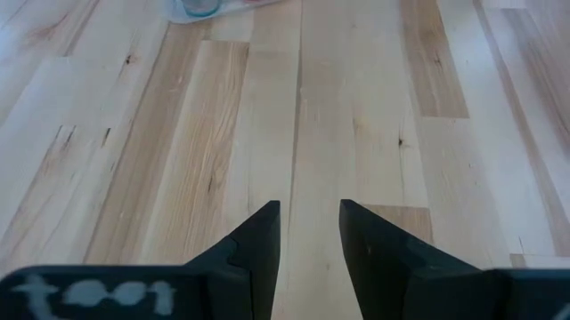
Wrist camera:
Operator: Which of the point at x=408, y=215 and the point at x=554, y=60 is the camera farther from?
Robot: the point at x=554, y=60
Operator: Between the point at x=87, y=252 and the point at x=554, y=60, what's the distance, in millimeters?
Robot: 385 millimetres
Operator: what is distance between the point at x=183, y=112 and the point at x=408, y=215
Report lengths in millimeters.
Robot: 176 millimetres
Operator: Order the point at x=386, y=173 and the point at x=274, y=97 by distance to the camera: which is closest?
Robot: the point at x=386, y=173
Operator: what's the real distance the point at x=274, y=97 to the point at x=386, y=173
Report lengths in millimeters.
Robot: 102 millimetres
Operator: Tell me how far into the scene the point at x=87, y=252 sits, measured from the camera. Report lengths in millimeters.
Robot: 172 millimetres
Operator: Give me the depth of the point at x=183, y=112. Report lengths in millimeters.
Robot: 220 millimetres
